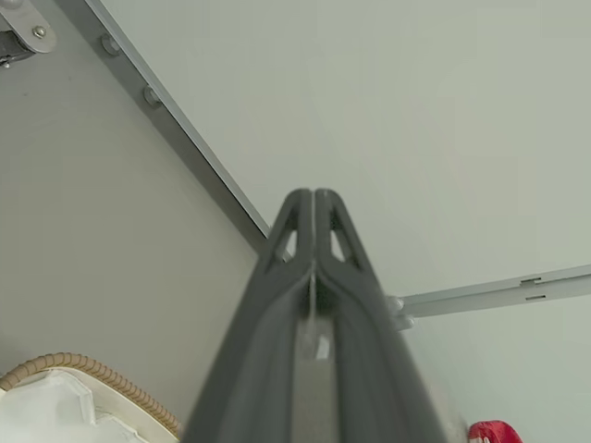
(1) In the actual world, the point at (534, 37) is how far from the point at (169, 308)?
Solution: roughly 24.6 in
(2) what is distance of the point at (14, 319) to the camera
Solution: roughly 19.5 in
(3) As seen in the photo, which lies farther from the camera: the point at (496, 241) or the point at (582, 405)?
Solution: the point at (582, 405)
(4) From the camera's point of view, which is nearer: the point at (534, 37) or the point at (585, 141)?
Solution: the point at (534, 37)
